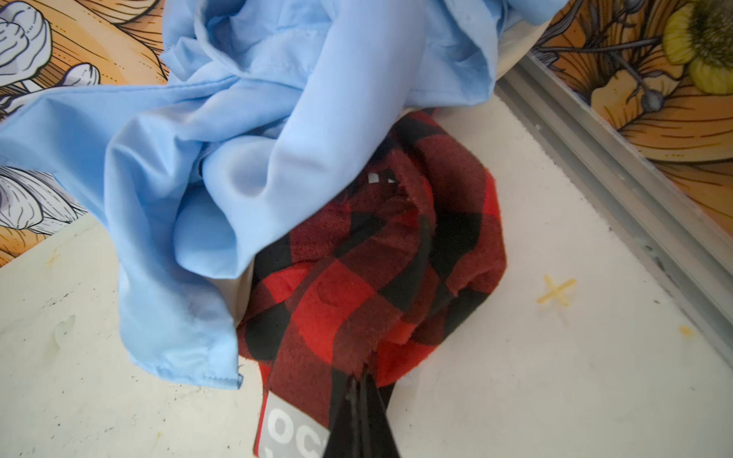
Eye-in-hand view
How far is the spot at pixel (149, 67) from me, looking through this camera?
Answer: approx. 29.0 centimetres
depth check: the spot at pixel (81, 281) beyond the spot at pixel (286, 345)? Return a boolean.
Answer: true
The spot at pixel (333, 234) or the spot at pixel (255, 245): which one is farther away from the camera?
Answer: the spot at pixel (333, 234)
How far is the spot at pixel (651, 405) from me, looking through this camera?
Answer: approx. 12.3 centimetres
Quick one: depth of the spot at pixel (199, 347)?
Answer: approx. 12.8 centimetres
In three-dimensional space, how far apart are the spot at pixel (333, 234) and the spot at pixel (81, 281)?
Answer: approx. 37.7 centimetres
